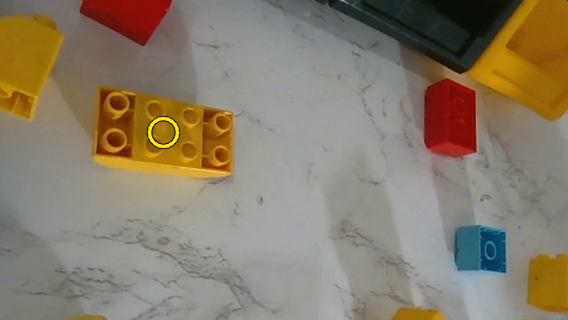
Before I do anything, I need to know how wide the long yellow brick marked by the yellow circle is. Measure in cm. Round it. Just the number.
3
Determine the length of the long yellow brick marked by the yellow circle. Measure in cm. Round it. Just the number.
6
